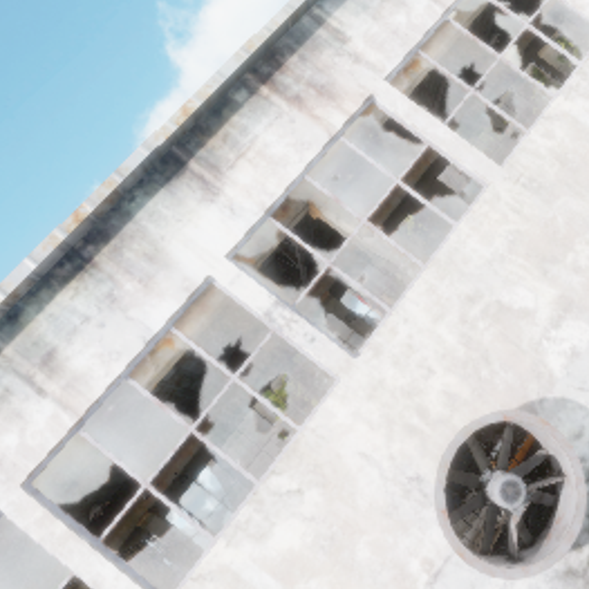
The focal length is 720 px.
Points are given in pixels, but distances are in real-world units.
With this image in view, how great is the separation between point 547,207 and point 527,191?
0.44 metres

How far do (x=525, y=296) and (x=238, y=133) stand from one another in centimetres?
551

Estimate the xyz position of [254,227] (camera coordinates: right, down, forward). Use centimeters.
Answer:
(-59, -116, 1211)

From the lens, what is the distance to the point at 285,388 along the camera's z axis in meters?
37.0

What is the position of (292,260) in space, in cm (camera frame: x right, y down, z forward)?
(6, -114, 2245)

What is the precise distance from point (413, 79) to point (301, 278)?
1028 centimetres

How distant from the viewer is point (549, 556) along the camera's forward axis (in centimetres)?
1019

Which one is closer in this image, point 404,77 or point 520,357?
point 520,357

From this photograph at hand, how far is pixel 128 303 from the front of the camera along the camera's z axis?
467 inches

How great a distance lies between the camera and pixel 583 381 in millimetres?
11214

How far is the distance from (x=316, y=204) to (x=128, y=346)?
15.8ft

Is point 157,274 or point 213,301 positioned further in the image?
point 213,301

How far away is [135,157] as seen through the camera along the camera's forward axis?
38.7 ft

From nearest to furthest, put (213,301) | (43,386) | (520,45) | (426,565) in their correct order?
(426,565) < (43,386) < (213,301) < (520,45)

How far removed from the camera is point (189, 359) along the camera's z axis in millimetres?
24972

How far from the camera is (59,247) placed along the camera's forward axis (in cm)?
1171

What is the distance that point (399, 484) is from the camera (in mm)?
11163

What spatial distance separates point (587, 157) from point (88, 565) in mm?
9811

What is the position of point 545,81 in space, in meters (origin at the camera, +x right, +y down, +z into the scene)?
(13.84, -11.82, 36.87)

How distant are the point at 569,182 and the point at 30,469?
9.30 m

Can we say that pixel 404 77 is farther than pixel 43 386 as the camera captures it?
Yes

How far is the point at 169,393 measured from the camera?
25.8 meters

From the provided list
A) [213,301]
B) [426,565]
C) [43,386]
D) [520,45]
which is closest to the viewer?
[426,565]
